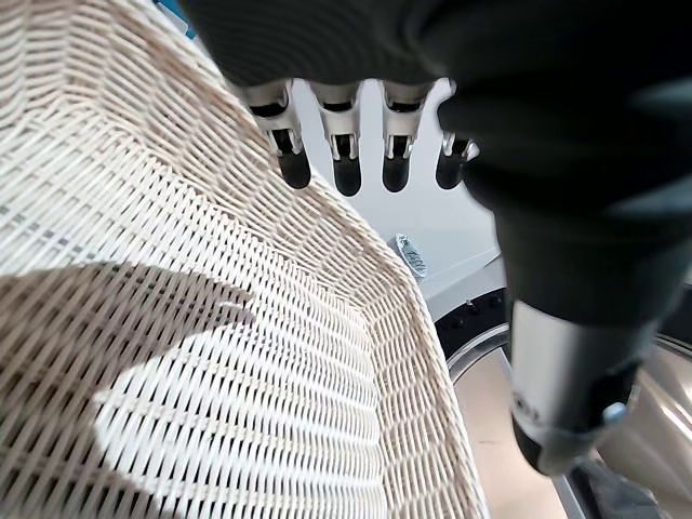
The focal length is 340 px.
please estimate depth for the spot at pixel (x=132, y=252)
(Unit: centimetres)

17.5

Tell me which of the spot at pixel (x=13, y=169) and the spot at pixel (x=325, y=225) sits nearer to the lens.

spot at pixel (x=13, y=169)

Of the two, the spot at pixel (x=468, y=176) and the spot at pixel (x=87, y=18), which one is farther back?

spot at pixel (x=87, y=18)

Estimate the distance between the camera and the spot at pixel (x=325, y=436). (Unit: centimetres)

22.6

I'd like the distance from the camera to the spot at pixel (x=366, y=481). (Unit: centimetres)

23.4

